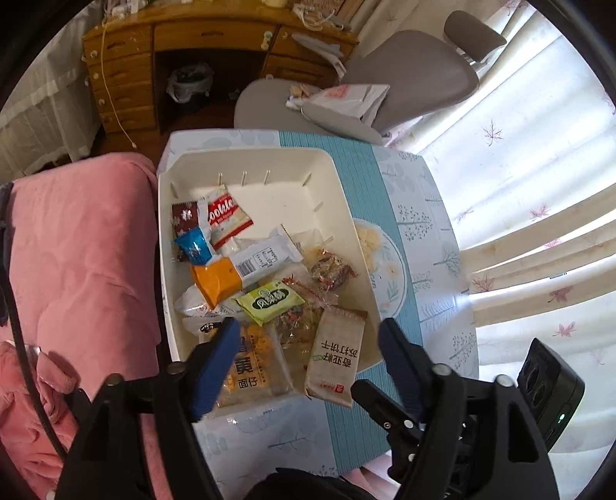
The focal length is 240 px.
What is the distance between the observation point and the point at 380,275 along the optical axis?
42.4cm

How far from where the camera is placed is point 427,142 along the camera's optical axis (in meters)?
0.58

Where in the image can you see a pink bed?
(77, 250)

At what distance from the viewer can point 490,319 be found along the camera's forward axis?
1.516ft

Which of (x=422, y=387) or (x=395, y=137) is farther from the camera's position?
(x=395, y=137)

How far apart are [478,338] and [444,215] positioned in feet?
1.16

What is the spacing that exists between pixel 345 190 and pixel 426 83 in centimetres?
46.9

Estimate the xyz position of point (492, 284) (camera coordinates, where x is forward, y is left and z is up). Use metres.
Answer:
(0.455, -0.463, -0.059)

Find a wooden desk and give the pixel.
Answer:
(185,42)

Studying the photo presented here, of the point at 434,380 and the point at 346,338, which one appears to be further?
the point at 346,338

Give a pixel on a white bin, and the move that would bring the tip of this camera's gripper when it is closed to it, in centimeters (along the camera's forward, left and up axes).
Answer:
(339,185), offset (20.0, -4.8, 14.4)

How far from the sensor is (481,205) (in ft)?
1.55

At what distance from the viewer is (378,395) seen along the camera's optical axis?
13.3 cm

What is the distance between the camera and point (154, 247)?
52.4 centimetres

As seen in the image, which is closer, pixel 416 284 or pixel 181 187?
pixel 181 187

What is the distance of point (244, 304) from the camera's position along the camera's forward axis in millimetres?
245

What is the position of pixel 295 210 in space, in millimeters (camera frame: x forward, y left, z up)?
(393, 18, 85)

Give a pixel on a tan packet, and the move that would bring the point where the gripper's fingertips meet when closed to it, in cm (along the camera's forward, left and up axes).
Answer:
[337, 350], offset (13.1, -3.6, -7.0)

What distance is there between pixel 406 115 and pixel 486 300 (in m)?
0.55

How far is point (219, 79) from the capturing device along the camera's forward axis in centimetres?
106.7

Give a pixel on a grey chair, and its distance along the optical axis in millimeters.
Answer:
(385, 77), 590 millimeters

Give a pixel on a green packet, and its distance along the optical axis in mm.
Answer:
[272,302], 254 mm

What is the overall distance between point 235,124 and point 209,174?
1.526 feet
